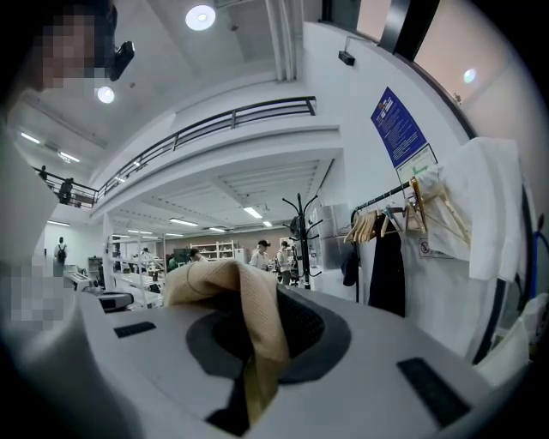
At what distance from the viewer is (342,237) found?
4.041ft

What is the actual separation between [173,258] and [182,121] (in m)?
5.887

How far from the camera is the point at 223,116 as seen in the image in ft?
6.245

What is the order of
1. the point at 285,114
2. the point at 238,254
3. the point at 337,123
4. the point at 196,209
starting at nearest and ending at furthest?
the point at 337,123 < the point at 285,114 < the point at 196,209 < the point at 238,254

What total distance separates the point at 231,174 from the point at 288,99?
1.700m

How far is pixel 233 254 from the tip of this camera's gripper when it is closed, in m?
6.572

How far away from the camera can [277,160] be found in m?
1.573

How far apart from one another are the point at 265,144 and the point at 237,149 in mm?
368

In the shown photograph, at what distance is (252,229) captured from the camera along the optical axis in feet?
20.227

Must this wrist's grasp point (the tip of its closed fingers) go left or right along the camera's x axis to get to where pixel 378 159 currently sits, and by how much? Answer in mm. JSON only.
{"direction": "right", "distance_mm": 792}

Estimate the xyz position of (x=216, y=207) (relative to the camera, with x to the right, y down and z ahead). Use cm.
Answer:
(-181.1, -40.3, 382.0)

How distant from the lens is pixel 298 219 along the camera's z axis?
1096mm

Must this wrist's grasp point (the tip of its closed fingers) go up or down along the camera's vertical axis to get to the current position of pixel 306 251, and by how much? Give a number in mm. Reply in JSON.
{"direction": "down", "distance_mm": 212}

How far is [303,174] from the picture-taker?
8.068 feet

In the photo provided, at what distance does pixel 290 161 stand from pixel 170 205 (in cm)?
344.0

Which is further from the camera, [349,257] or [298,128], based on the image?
[298,128]

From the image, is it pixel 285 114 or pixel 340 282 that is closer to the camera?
pixel 340 282

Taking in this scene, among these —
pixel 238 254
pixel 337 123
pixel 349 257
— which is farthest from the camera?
pixel 238 254

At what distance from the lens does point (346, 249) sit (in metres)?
1.208

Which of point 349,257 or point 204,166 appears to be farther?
point 204,166

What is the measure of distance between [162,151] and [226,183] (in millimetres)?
1671

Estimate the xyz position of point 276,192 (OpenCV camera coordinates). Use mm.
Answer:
(46, -706, 3272)

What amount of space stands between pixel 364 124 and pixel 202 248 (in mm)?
7477

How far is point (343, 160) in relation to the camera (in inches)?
55.09

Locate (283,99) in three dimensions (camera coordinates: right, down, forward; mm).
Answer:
(153, -2118, 1795)

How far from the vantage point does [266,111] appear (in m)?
1.817

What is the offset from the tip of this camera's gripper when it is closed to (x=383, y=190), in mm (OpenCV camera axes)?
(821, -272, 682)
